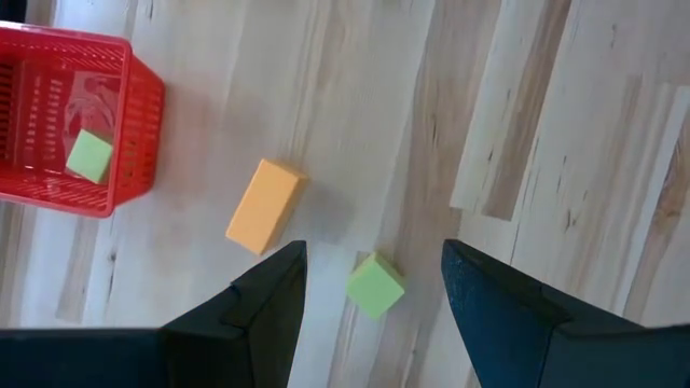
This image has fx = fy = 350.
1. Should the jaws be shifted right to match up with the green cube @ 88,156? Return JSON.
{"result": false}
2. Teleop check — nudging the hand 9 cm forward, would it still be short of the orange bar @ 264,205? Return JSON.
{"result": true}
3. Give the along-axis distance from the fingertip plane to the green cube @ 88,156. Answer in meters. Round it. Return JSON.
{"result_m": 0.14}
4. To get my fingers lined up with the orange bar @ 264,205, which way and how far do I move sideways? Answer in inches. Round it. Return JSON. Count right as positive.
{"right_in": -3}
